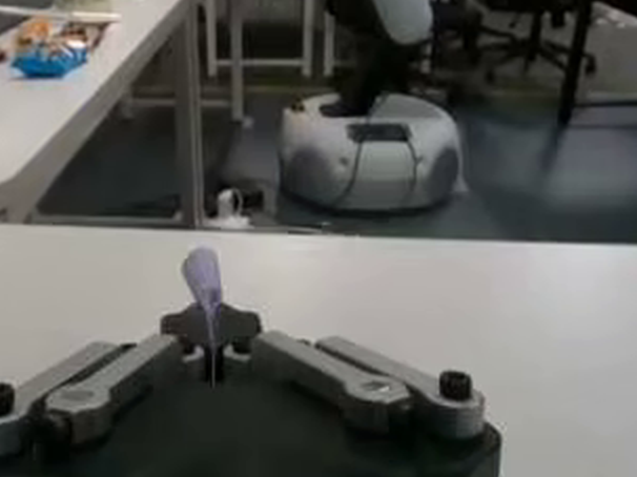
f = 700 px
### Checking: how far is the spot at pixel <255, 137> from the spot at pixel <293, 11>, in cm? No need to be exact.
212 centimeters.

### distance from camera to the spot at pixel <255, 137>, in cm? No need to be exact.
285 centimeters.

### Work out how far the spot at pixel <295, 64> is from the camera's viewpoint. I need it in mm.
3626 millimeters.

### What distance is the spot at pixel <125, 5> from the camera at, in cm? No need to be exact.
122 centimeters.

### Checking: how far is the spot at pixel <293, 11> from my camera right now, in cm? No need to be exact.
465 centimeters.

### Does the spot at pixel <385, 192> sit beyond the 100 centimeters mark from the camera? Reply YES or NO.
YES.

